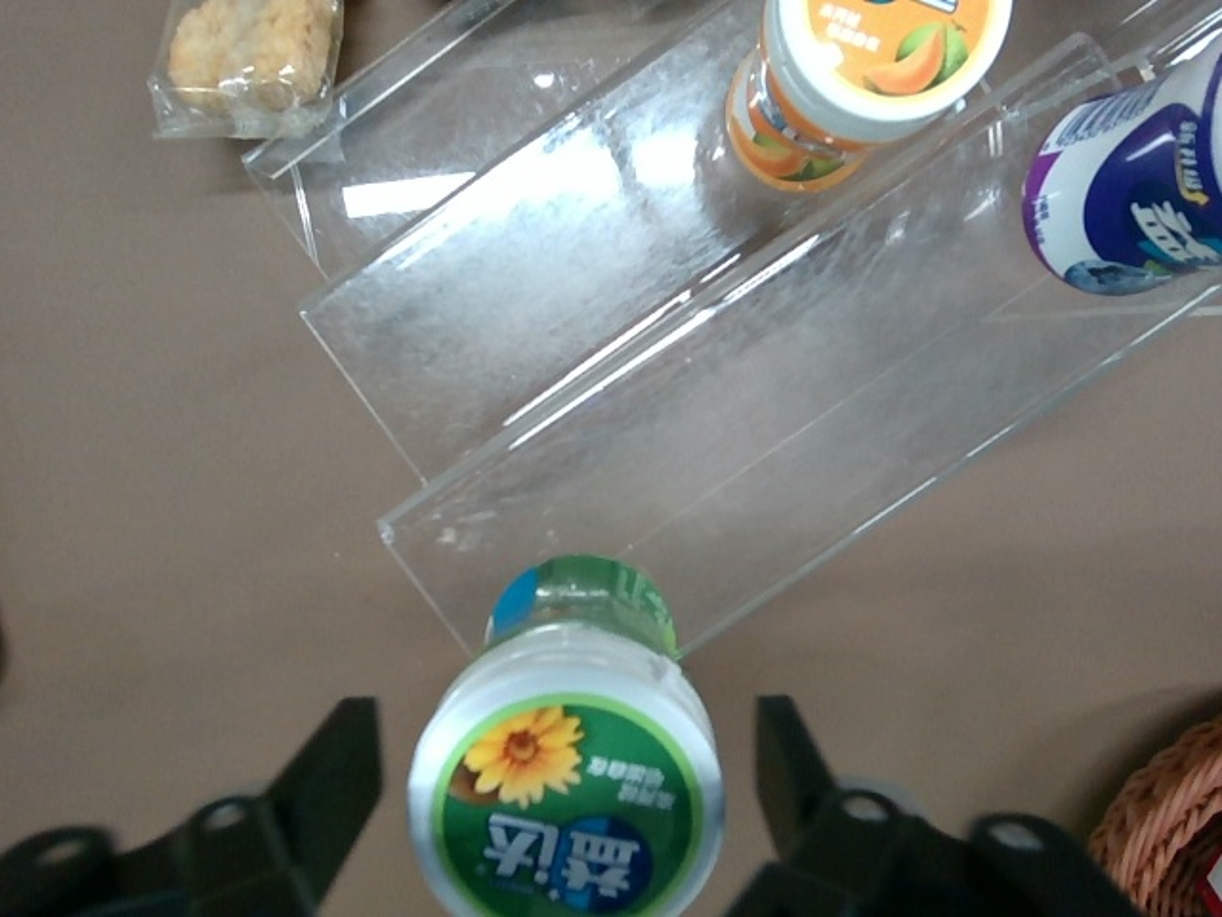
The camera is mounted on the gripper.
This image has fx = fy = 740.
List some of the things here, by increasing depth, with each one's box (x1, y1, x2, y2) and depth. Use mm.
1. packaged snack: [407, 556, 724, 917]; 121 mm
2. packaged snack: [1023, 38, 1222, 296]; 155 mm
3. orange labeled bottle: [726, 0, 1012, 191]; 169 mm
4. clear plastic tray: [306, 0, 1220, 646]; 263 mm
5. packaged snack: [149, 0, 342, 139]; 282 mm
6. brown wicker basket: [1088, 716, 1222, 917]; 315 mm
7. clear plastic tray: [244, 0, 703, 275]; 331 mm

